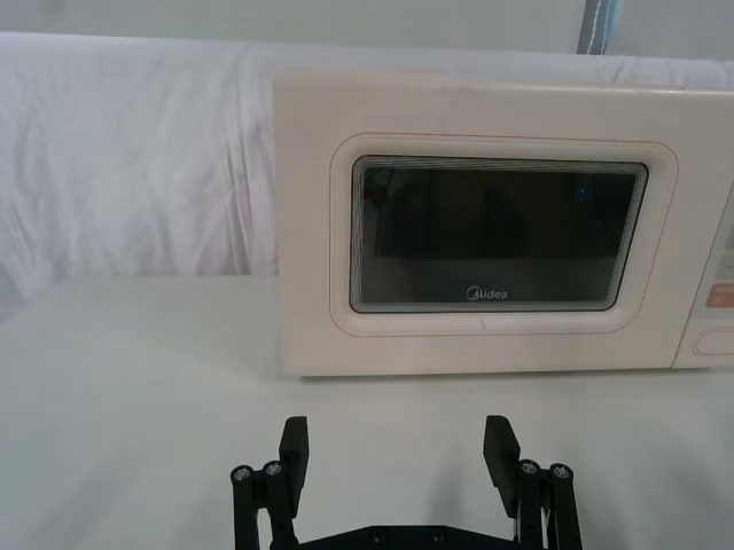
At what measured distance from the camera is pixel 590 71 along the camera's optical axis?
0.63 metres

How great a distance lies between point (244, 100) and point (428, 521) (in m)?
0.55

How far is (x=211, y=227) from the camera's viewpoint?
67.1 centimetres

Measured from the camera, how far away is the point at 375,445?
33.7 centimetres

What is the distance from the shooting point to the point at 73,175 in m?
0.63

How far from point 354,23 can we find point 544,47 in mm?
355

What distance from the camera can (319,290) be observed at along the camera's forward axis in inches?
13.89

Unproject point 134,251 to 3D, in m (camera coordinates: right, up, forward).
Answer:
(-0.350, 0.037, 0.672)

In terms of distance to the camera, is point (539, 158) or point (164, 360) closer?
point (539, 158)

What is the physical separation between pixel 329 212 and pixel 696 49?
932 mm

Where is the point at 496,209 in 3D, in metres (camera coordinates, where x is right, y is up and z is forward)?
(0.096, 0.051, 0.346)

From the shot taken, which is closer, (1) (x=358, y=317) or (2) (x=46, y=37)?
(1) (x=358, y=317)

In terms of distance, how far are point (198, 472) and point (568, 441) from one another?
270mm

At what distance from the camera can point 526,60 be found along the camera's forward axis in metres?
0.62

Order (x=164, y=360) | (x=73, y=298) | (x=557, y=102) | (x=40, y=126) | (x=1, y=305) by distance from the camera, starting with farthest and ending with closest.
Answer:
(x=1, y=305)
(x=40, y=126)
(x=73, y=298)
(x=164, y=360)
(x=557, y=102)

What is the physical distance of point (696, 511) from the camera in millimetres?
290

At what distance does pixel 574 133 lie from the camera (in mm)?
322

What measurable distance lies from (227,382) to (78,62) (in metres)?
0.48

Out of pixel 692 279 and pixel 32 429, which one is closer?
pixel 32 429

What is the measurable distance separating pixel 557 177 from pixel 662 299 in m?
0.15

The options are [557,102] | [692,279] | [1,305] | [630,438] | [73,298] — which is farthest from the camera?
[1,305]

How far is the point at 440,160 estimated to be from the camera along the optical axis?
32.4 cm

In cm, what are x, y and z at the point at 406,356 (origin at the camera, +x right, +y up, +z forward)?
(3.1, -6.8, 38.4)
